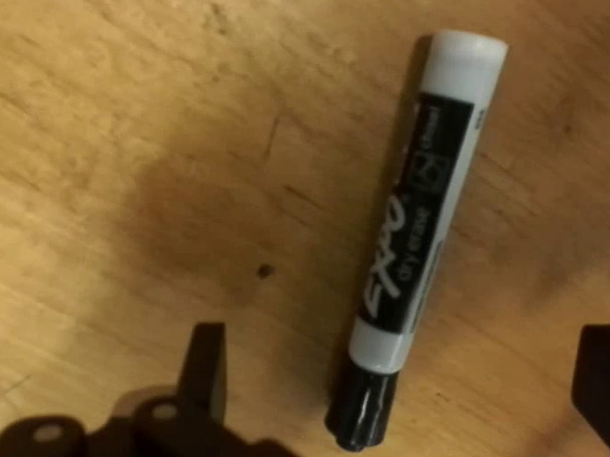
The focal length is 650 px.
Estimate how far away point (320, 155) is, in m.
0.18
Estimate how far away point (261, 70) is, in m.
0.17
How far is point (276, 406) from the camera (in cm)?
20.0
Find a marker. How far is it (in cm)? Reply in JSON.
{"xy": [465, 55], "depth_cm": 15.8}
